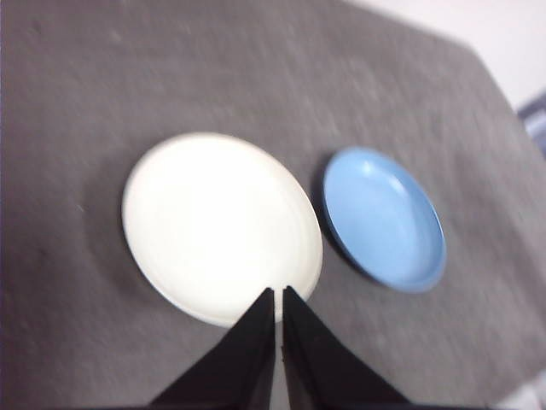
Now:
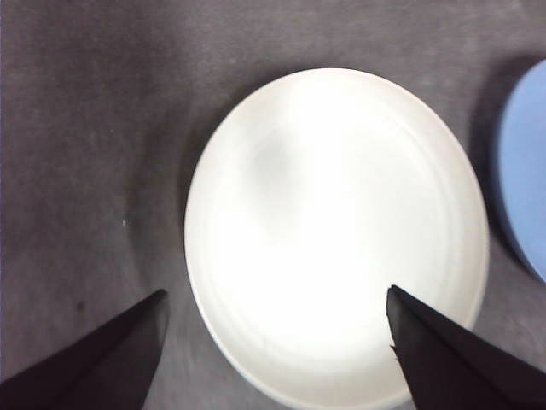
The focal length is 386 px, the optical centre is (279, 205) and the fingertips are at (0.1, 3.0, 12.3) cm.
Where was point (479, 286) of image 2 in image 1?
[318, 267]
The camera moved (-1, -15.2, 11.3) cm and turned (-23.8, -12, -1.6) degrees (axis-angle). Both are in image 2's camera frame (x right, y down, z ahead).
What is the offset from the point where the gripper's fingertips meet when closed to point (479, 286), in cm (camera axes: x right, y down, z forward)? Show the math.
Same point in image 1: (318, 267)
Lens distortion: small
Corrected for the turn = (318, 267) rotated by (23.8, 12, 1.6) degrees = (406, 105)
Parallax in y = 105 − 286 = -181 px
Pixels from centre = 105 − 205 = -100 px
Depth = (focal length × move down − pixels from centre × move ahead) / parallax = (386 × (-15.2) − (-100) × 11.3) / (-181) = (-5867.2 − (-1130)) / (-181) = -4737.2 / (-181) = 26.2 cm
Right of the camera = (x − centre x) × depth / focal length = (479 − 279) × 26.2 / 386 = 13.6 cm
Down from the camera = (y − centre y) × depth / focal length = (286 − 205) × 26.2 / 386 = 5.5 cm
Offset = (right, down, depth) − fingertips = (13.6, 5.5, 26.2) − (0.1, 3.0, 12.3) = (13.5, 2.5, 13.9) cm
Between the fingers? no
